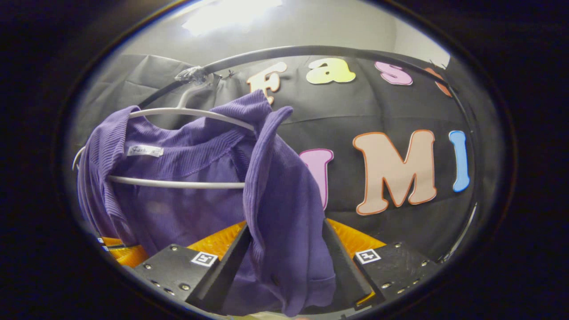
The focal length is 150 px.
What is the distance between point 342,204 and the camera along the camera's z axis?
0.411 m

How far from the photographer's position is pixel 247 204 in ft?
0.340

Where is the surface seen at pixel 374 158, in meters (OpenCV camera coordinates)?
(0.272, -0.017, 0.374)

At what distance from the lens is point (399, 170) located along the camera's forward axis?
0.341m

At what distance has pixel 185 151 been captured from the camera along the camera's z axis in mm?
141

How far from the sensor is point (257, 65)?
74.5 centimetres

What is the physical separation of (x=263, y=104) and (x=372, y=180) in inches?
15.62

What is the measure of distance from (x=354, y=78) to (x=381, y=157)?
0.416 metres

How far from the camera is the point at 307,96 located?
1.722ft

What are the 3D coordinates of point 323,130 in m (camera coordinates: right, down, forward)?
(0.133, -0.127, 0.464)

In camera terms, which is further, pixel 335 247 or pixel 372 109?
pixel 372 109

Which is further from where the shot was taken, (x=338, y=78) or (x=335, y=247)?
(x=338, y=78)

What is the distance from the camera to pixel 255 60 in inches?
5.25

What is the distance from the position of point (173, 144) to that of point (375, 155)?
0.484 m

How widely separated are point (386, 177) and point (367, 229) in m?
0.204

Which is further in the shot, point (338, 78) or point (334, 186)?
point (338, 78)

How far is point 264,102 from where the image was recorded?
0.143m
